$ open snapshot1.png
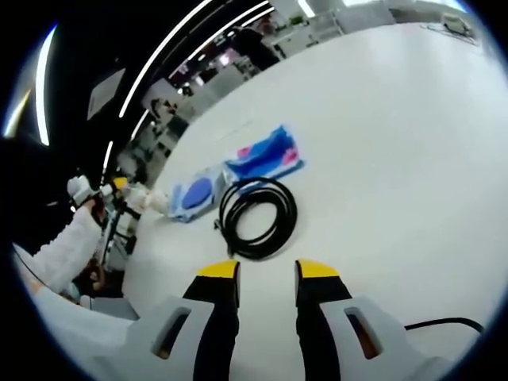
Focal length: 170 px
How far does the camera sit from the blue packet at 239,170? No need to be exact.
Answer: 30 cm
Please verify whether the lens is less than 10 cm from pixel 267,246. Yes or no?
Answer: no
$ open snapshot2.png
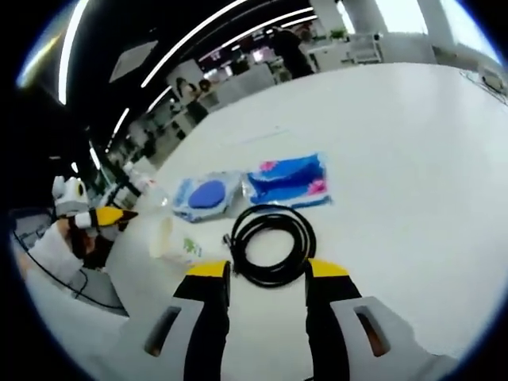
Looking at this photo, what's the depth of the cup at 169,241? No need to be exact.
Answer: 19 cm
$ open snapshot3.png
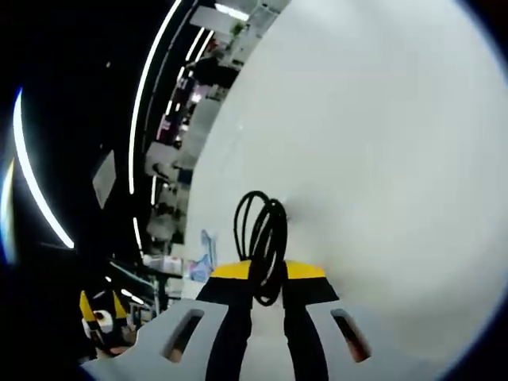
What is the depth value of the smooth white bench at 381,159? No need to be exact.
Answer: 11 cm
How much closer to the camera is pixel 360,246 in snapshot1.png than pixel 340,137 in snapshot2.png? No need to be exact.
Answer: 17 cm
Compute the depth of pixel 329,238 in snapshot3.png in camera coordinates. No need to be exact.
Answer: 14 cm
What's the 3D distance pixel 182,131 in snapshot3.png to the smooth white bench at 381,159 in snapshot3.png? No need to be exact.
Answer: 395 cm
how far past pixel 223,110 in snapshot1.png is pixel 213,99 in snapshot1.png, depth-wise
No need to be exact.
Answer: 33 cm
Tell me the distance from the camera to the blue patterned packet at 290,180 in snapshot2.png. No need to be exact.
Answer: 26 cm
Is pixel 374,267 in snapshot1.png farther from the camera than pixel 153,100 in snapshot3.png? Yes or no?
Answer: no
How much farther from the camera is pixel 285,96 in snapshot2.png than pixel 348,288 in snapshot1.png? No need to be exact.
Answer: 52 cm
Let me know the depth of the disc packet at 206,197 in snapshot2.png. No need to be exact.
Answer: 35 cm
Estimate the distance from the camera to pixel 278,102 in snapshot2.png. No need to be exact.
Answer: 60 cm
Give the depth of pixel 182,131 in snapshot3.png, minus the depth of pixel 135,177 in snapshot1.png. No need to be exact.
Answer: -56 cm
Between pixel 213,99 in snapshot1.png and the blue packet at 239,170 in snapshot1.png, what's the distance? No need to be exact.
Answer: 101 cm
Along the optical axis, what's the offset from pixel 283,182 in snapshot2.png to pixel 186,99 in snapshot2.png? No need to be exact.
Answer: 275 cm
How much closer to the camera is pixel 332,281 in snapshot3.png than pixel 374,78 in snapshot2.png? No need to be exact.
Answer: 31 cm
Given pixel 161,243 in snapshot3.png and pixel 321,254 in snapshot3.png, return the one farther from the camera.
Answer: pixel 161,243 in snapshot3.png
